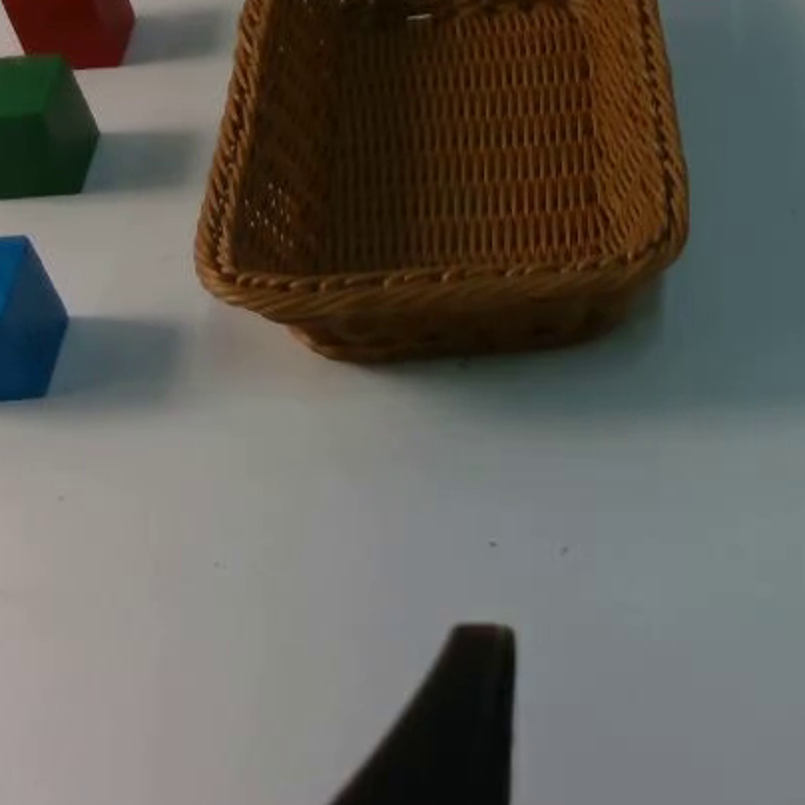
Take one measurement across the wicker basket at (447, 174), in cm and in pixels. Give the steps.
True span ≈ 19.5 cm
Edge pixels: (219, 140), (672, 108)
Span in the image = √((672 − 219)² + (140 − 108)²) = 454 px
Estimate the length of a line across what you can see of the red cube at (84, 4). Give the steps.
True span ≈ 6.5 cm
Edge pixels: (6, 10), (129, 1)
Span in the image = √((129 − 6)² + (10 − 1)²) = 123 px
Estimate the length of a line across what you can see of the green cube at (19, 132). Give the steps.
True span ≈ 6.7 cm
Edge pixels: (14, 59), (25, 196)
Span in the image = √((25 − 14)² + (196 − 59)²) = 137 px
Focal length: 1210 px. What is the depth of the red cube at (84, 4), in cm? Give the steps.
Depth = focal length × true span / span in the image = 1210 × 6.5 / 123 = 63.9 cm
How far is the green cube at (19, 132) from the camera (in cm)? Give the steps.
Depth = focal length × true span / span in the image = 1210 × 6.7 / 137 = 59.2 cm
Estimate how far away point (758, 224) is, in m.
0.567
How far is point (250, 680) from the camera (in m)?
0.429
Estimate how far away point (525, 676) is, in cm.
42.4
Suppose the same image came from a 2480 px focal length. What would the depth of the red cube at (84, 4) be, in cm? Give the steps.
Depth = focal length × true span / span in the image = 2480 × 6.5 / 123 = 131.1 cm
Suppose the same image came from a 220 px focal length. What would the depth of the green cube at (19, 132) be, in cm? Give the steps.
Depth = focal length × true span / span in the image = 220 × 6.7 / 137 = 10.8 cm
